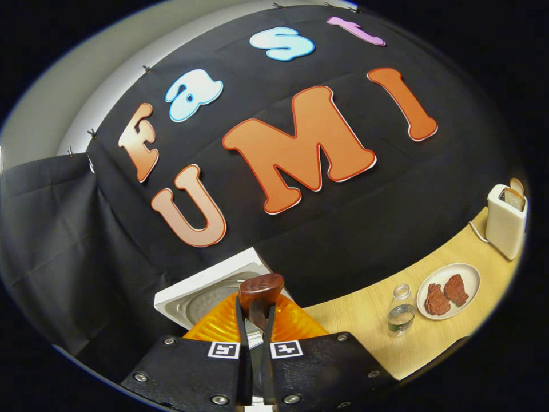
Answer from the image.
How far is the spot at (346, 92) from where the picture was taken?
The camera is 40.5 centimeters from the spot at (346, 92).
How far is the wooden spoon at (260, 286) from where the picture was taken?
The camera is 9.9 centimeters from the wooden spoon at (260, 286).
How far is the spot at (311, 278) from where the picture was taken?
The camera is 57.7 centimeters from the spot at (311, 278).
